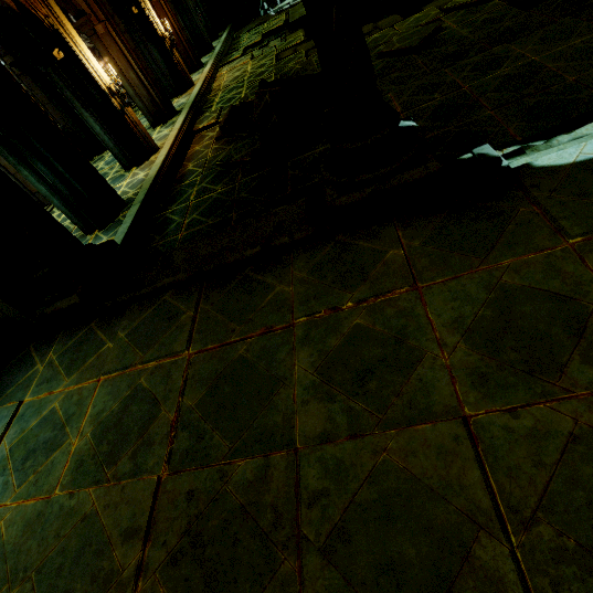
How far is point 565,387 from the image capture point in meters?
2.01

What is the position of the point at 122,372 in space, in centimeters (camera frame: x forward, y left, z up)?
(368, 180, -79)

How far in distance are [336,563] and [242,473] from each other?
2.77ft

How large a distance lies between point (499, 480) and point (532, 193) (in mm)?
2349

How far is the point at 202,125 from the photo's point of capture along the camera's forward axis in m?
10.9

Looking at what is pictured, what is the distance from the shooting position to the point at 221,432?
109 inches

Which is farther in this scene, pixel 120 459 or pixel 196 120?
pixel 196 120

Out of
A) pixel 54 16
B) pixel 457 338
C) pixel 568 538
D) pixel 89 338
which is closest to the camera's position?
pixel 568 538

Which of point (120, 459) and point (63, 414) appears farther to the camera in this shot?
point (63, 414)

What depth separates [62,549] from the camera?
103 inches

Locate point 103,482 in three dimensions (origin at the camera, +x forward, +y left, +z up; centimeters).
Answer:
(289, 156, -150)

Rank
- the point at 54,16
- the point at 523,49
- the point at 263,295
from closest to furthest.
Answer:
the point at 263,295 < the point at 523,49 < the point at 54,16

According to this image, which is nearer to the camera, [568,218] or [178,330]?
[568,218]

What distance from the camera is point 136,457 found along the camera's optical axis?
291 centimetres

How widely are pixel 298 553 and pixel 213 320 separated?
2.19 meters

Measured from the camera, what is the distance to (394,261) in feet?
10.2

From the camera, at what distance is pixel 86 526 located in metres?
2.65

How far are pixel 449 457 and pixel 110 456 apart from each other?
8.81 feet

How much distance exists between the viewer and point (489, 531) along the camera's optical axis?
5.64 ft

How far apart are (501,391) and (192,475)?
219 centimetres

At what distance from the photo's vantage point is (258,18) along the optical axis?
20.8 m

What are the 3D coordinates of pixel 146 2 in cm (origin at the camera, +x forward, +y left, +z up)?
(1242, 527, 1031)

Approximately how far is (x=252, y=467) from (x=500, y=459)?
1547mm
